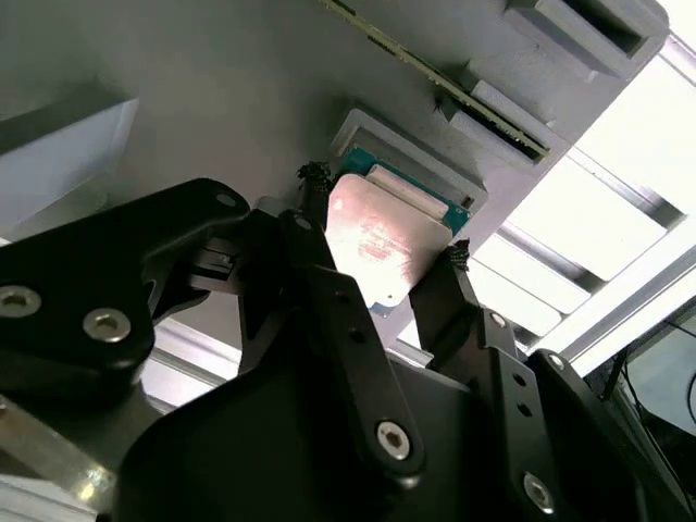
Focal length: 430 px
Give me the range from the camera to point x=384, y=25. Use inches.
Roughly 5.4 inches.
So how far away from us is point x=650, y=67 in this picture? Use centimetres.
About 14.5 centimetres from the camera.
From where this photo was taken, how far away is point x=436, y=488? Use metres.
Somewhere near 0.065 metres.
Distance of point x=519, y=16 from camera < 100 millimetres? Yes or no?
no
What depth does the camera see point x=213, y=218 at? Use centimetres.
9.8 centimetres, roughly.
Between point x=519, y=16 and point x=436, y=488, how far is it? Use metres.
The distance is about 0.135 metres.
